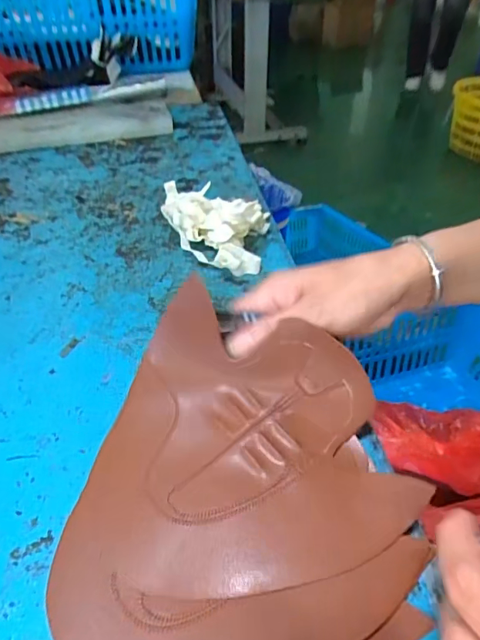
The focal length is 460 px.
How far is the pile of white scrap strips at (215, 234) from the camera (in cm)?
44.0
